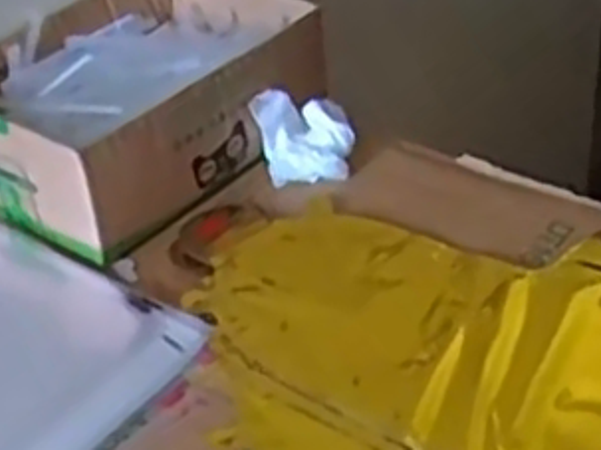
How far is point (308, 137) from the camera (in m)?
0.633
